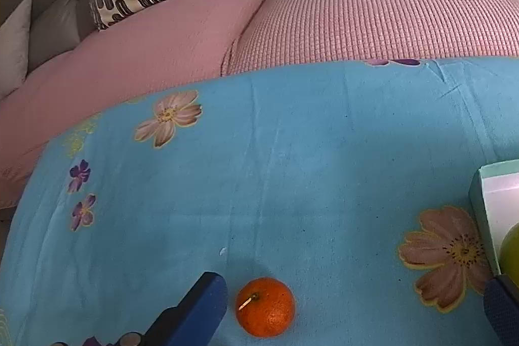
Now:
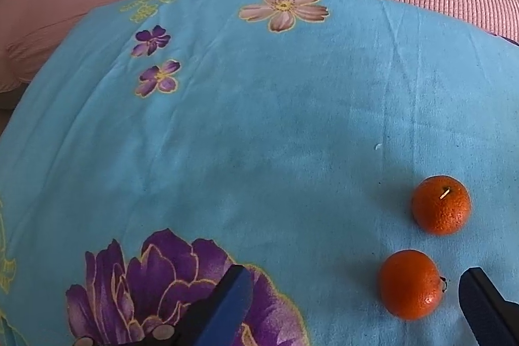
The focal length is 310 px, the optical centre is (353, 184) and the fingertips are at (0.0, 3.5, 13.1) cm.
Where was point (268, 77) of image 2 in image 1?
[147, 199]
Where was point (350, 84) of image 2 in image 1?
[205, 190]
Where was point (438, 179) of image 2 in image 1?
[251, 286]
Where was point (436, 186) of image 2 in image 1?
[247, 293]
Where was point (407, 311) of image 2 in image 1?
out of view
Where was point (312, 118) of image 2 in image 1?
[173, 234]
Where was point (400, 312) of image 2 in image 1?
out of view
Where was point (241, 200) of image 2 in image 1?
[130, 312]
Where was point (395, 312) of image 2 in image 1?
out of view
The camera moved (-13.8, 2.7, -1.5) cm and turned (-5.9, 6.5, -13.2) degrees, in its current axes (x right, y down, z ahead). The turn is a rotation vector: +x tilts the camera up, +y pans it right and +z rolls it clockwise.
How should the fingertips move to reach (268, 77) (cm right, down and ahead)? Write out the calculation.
In image 1: (147, 199)
Lens distortion: too large to triangulate
Depth by eye ≈ 22.1 cm
Right of the camera ≈ -6.5 cm
Down from the camera ≈ -8.1 cm
Offset = (right, down, depth) − fingertips = (-6.5, -8.1, 22.1) − (0.0, 3.5, 13.1) = (-6.5, -11.6, 9.0) cm
Between the fingers? no
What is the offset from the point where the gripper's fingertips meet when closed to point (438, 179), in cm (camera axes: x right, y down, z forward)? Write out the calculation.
In image 1: (251, 286)
Lens distortion: noticeable, but triangulation still works here
Without the rotation = (251, 286) rotated by (5.9, -6.5, 13.2) degrees = (196, 226)
Shift in x = 196 − 438 = -242 px
Pixels from centre = 196 − 353 = -157 px
Depth = (focal length × move right − pixels from centre × move ahead) ÷ shift = (310 × (-13.8) − (-157) × (-1.5)) ÷ (-242) = (-4278 − 235.5) ÷ (-242) = -4513.5 ÷ (-242) = 18.7 cm
Right of the camera ≈ 5.3 cm
Down from the camera ≈ -0.3 cm
Offset = (right, down, depth) − fingertips = (5.3, -0.3, 18.7) − (0.0, 3.5, 13.1) = (5.3, -3.8, 5.6) cm
Between the fingers? no
